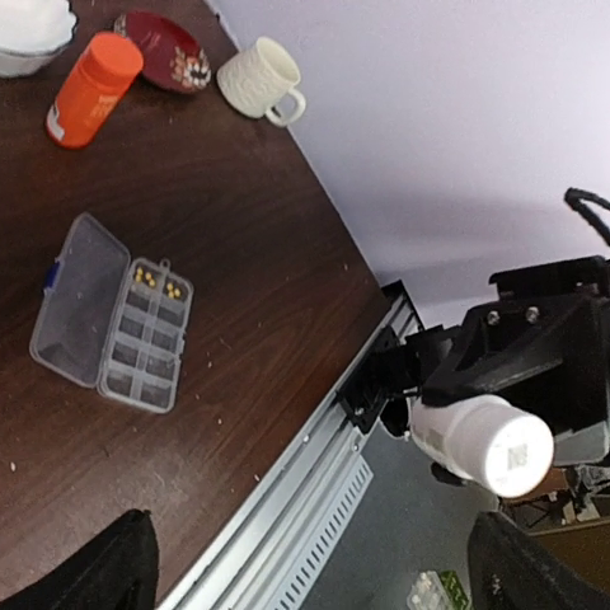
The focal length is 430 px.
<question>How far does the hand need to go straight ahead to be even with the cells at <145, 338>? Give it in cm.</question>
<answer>23.5 cm or so.</answer>
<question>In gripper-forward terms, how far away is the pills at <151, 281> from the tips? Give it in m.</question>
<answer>Around 0.278 m to go.</answer>
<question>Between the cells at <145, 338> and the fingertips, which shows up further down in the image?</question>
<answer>The fingertips are further down in the image.</answer>
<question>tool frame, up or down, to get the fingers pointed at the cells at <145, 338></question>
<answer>Move down.</answer>
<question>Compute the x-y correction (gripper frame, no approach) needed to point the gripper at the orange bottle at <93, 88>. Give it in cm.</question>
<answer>You'd move 18.3 cm left and 14.0 cm up.</answer>
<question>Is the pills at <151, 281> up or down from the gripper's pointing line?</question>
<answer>Move down.</answer>
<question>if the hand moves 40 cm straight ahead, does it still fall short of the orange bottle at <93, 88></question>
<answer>no</answer>
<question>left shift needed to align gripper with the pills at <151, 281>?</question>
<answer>yes</answer>
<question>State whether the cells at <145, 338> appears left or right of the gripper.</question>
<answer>left</answer>
